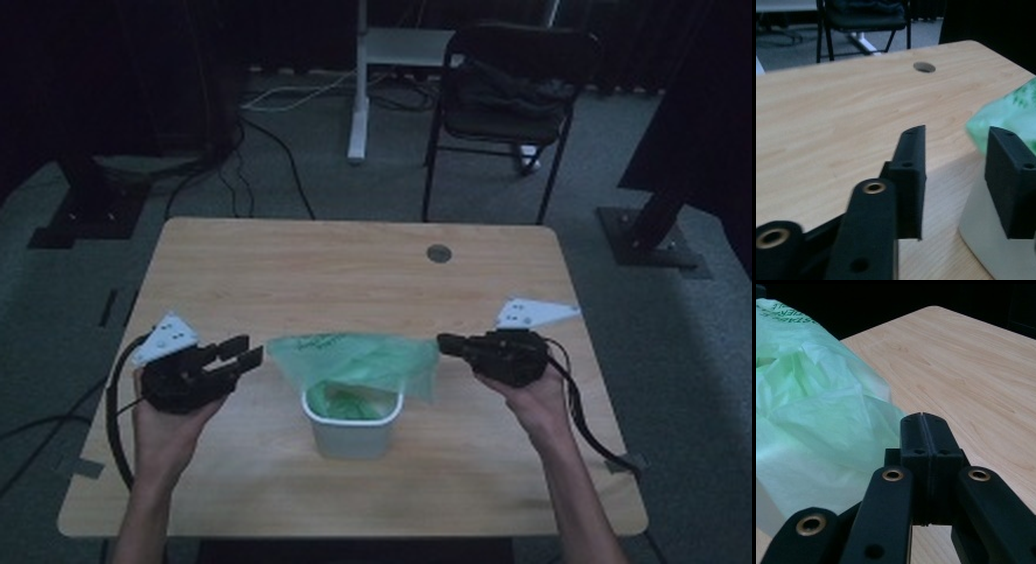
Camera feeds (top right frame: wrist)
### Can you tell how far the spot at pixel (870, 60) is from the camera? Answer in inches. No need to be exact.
22

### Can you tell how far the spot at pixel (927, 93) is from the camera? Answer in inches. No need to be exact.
19

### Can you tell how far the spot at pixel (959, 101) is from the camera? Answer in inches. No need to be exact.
18

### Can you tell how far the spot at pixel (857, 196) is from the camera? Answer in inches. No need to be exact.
3

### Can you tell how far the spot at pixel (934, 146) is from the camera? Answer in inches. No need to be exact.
15

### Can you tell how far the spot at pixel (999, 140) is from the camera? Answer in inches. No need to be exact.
3

